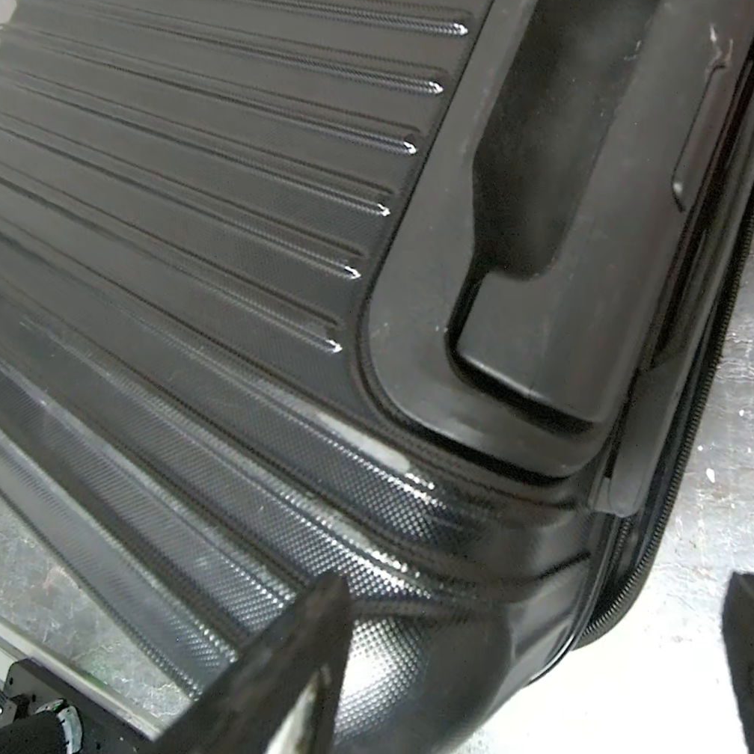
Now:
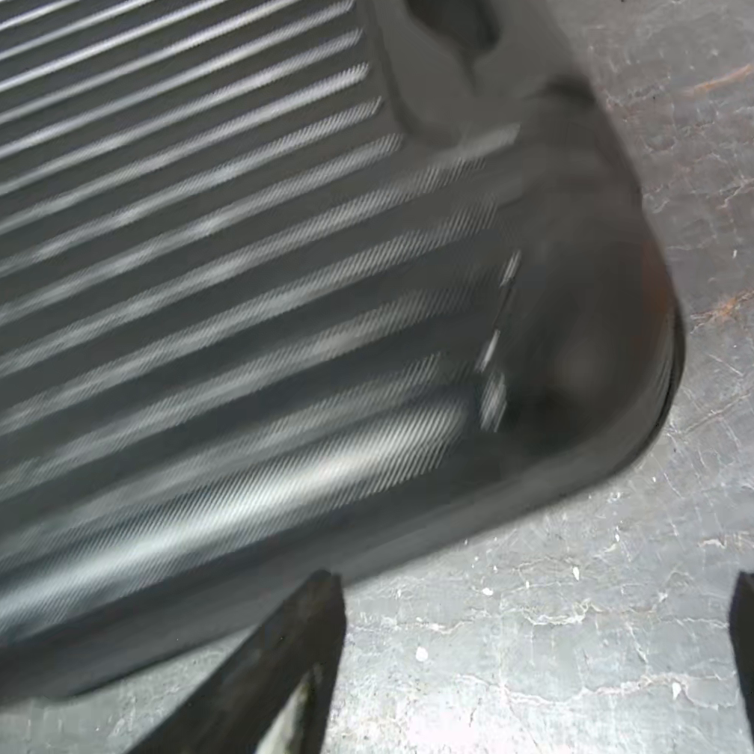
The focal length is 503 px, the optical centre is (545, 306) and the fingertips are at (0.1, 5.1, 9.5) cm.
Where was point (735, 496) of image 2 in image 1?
out of view
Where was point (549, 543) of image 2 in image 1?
[681, 549]
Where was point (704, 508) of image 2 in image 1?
out of view
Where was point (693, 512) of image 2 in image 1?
out of view
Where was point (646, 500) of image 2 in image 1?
out of view
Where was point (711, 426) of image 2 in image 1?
out of view
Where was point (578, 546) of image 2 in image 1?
[715, 559]
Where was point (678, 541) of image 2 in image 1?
out of view
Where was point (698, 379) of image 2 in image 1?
out of view
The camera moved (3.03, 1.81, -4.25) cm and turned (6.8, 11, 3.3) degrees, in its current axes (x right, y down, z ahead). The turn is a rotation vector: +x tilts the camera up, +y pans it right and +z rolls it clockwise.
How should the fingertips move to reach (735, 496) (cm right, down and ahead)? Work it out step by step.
Same point in image 1: out of view, so can't triangulate
Depth ≈ 31.6 cm
Right of the camera ≈ 12.0 cm
Down from the camera ≈ 11.1 cm
Offset = (right, down, depth) − fingertips = (12.0, 11.1, 31.6) − (0.1, 5.1, 9.5) = (11.9, 6.0, 22.1) cm
Between the fingers? no
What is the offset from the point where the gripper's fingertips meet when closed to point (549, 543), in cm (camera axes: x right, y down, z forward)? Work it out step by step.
Same point in image 1: (681, 549)
Lens distortion: small
Corrected for the turn = (681, 549) rotated by (-6.8, -11, -3.3) degrees = (602, 611)
Shift in y = 611 − 543 = 68 px
Pixels from centre = 611 − 306 = 305 px
Depth = (focal length × move down − pixels from centre × move ahead) / shift = (503 × 1.81 − 305 × (-4.25)) / 68 = (910.43 − (-1296.25)) / 68 = 2206.68 / 68 = 32.5 cm
Right of the camera ≈ 0.2 cm
Down from the camera ≈ 14.3 cm
Offset = (right, down, depth) − fingertips = (0.2, 14.3, 32.5) − (0.1, 5.1, 9.5) = (0.1, 9.2, 23.0) cm
Between the fingers? no
